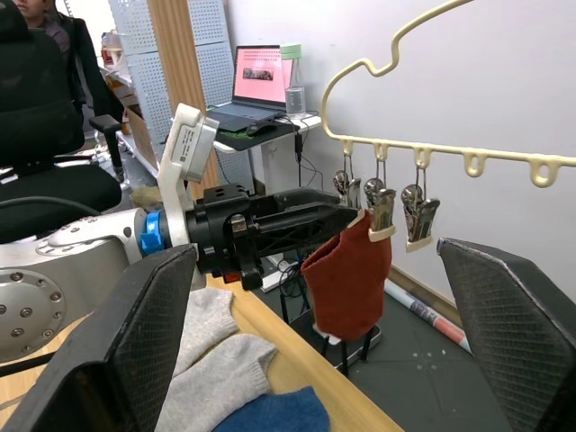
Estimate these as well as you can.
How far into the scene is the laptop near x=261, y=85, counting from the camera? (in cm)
The camera is 136.4 centimeters from the laptop near x=261, y=85.
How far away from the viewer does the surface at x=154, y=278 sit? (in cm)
Roughly 7.7 centimeters from the viewpoint.
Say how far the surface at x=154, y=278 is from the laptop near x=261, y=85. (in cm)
About 138.8 centimeters, straight-line.
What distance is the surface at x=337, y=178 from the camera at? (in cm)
Somewhere near 27.6 centimeters.
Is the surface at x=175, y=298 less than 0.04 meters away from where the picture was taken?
no
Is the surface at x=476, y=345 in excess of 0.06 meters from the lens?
yes
